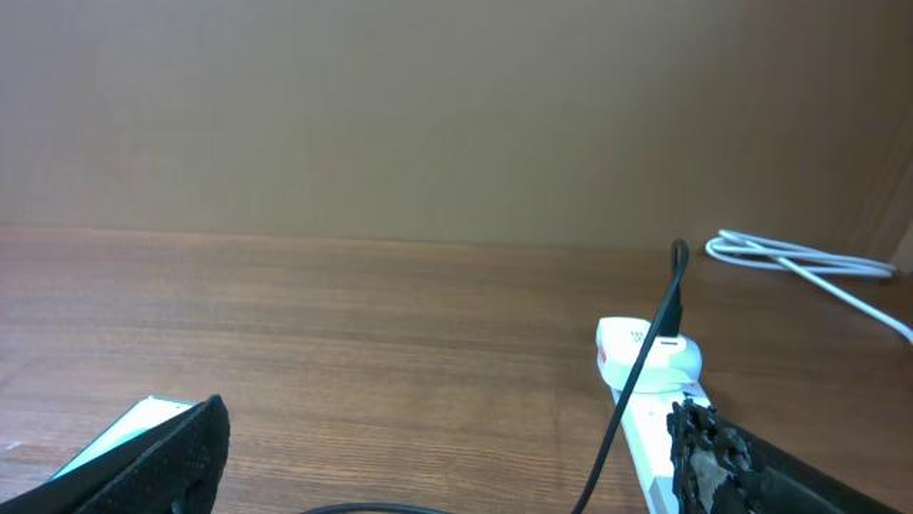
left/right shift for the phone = Left by 22.4 cm.
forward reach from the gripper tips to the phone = 19.0 cm.
